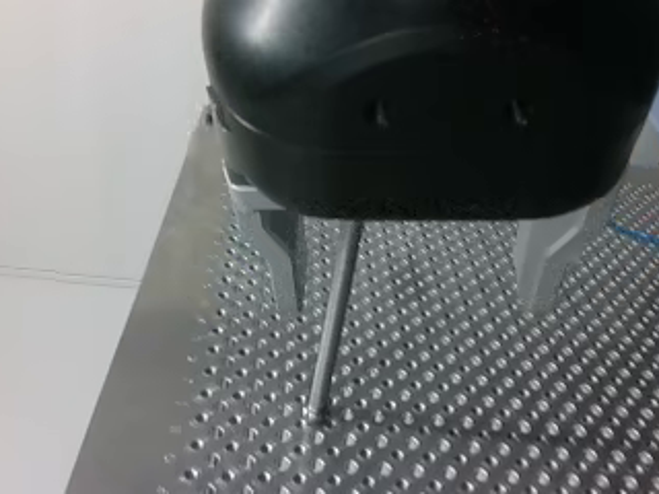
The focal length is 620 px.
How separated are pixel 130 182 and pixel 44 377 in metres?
0.428

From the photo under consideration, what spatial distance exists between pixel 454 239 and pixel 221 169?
24.8cm

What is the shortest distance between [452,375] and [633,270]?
0.894ft

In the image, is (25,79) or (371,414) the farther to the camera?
(25,79)

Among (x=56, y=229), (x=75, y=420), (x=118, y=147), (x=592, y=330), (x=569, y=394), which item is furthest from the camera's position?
(x=56, y=229)

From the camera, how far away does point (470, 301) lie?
52.4 centimetres

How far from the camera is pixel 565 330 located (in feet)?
1.668

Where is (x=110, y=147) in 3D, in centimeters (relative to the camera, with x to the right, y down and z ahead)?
(-44.2, -20.2, 130.8)

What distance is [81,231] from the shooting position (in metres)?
1.426

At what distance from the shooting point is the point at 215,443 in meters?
0.371

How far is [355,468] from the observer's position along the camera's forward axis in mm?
371

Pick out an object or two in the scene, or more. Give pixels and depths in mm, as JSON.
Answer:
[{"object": "upright post", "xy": [330, 330], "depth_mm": 356}]

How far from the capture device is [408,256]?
569 mm

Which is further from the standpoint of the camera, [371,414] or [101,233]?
[101,233]

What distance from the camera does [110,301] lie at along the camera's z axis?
146.8cm

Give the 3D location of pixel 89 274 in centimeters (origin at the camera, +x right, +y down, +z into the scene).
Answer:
(-55.5, 6.5, 149.4)

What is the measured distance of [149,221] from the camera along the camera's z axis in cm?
141.1

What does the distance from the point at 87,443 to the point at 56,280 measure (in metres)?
1.242
